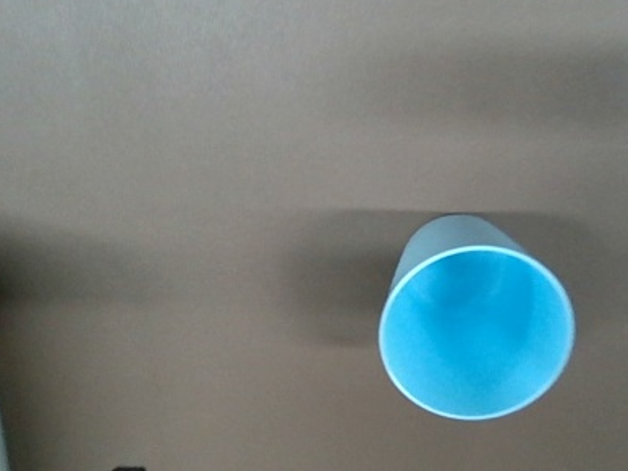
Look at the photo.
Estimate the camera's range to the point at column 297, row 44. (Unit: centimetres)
29.7 centimetres.

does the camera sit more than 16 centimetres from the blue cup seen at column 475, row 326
Yes.

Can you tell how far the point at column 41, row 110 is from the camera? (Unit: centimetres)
32.1 centimetres.

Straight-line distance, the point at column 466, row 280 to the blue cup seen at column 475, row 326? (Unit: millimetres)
24 millimetres.

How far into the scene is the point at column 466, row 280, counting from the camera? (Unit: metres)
0.318 metres.

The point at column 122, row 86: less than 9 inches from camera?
No.

